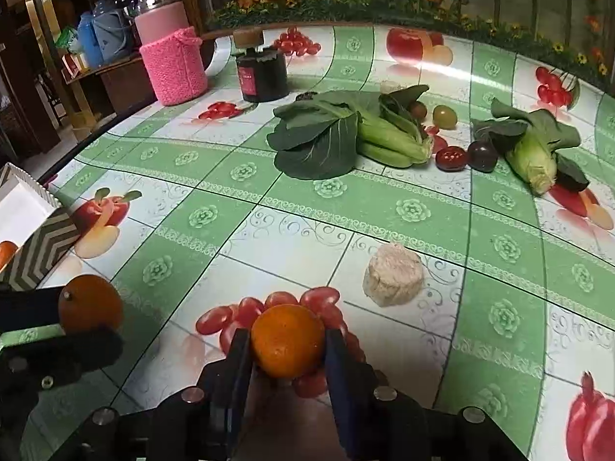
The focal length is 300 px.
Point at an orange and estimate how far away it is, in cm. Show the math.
Position in the image: (287, 335)
Opposite edges: (287, 304), (287, 377)
Size in pixels = 377 − 304 = 73 px
Actual size ≈ 2.9 cm
Distance from the camera = focal length × actual size / size in pixels = 300 × 2.9 / 73 = 11.9 cm
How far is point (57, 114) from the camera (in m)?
2.984
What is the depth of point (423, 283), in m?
0.147
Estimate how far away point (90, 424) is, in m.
0.061
